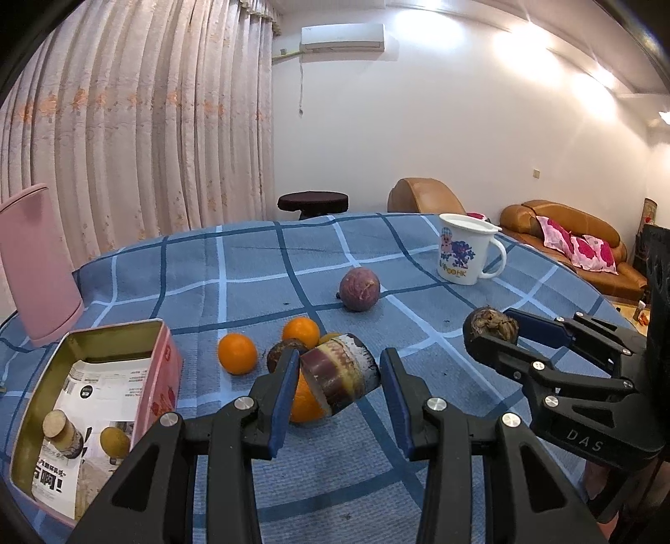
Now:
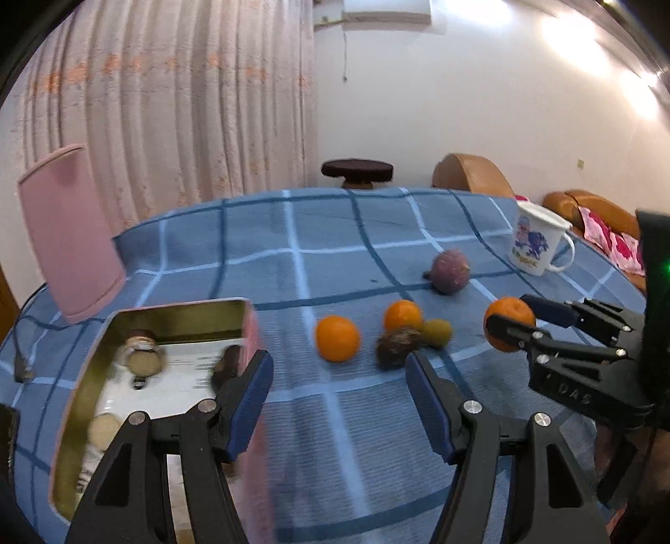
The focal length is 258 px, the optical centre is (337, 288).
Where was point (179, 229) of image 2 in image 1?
[127, 264]
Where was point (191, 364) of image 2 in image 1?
[125, 377]
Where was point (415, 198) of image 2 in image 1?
[340, 224]
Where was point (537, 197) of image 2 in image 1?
[494, 212]
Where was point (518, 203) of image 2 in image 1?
[443, 216]
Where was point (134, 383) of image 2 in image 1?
[82, 393]
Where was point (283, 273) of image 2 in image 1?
[208, 301]
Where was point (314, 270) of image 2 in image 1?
[235, 297]
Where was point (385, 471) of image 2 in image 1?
[268, 471]
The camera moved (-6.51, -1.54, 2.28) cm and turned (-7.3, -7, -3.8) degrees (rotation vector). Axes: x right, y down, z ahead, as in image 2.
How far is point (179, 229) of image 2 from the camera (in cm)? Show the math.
In image 1: (127, 264)
Lens distortion: too large to triangulate
Depth by eye: about 33.9 cm
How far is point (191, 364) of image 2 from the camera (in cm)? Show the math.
In image 1: (125, 377)
Lens distortion: too large to triangulate
Depth by eye: about 19.1 cm
